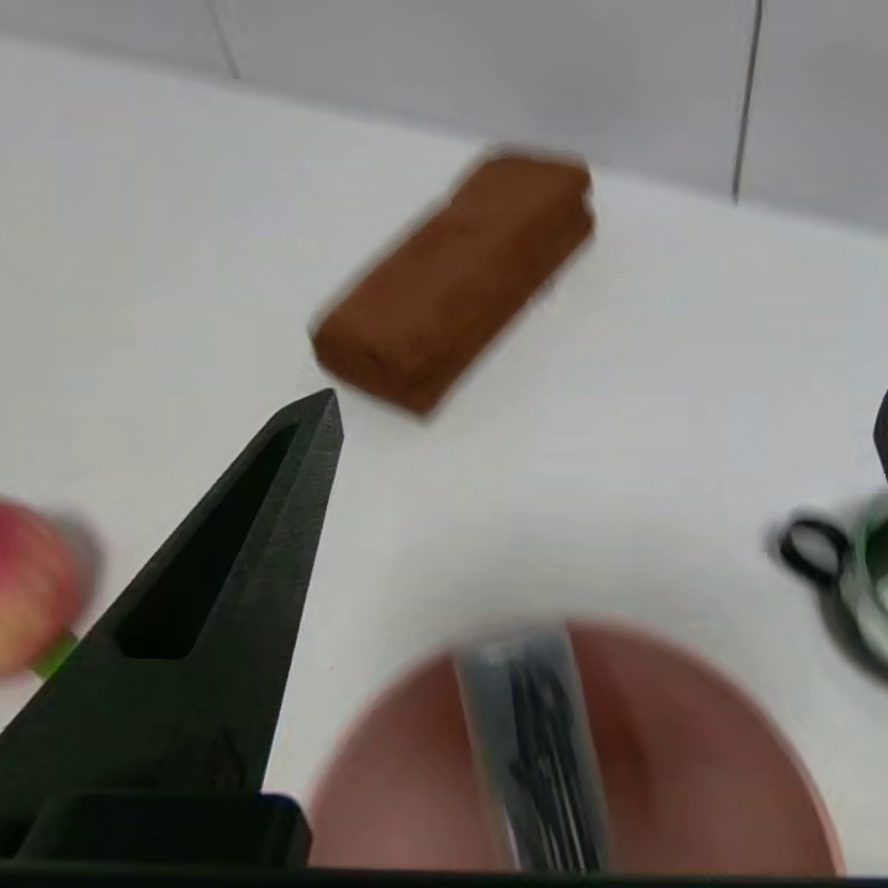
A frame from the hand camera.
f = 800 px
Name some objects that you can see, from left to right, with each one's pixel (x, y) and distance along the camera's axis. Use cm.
1. brown block: [419, 318], 39.9 cm
2. pink plate: [696, 780], 26.3 cm

